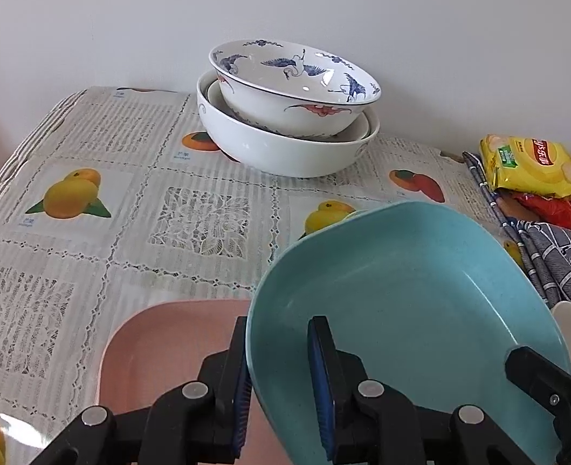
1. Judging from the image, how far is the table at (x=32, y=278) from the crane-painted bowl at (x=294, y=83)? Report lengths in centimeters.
35.9
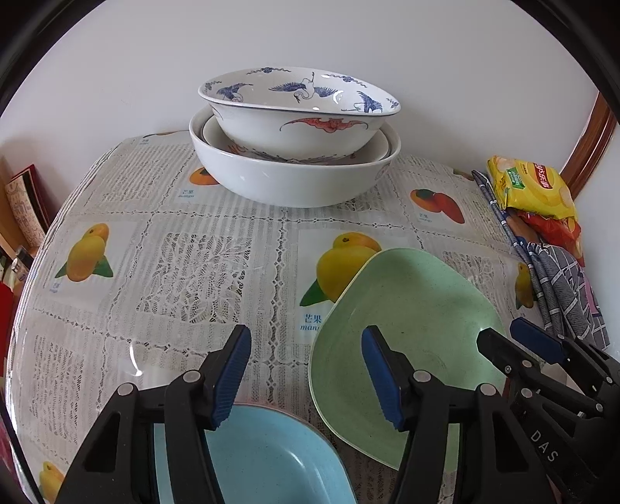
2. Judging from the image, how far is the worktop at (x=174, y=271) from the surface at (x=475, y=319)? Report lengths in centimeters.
24.3
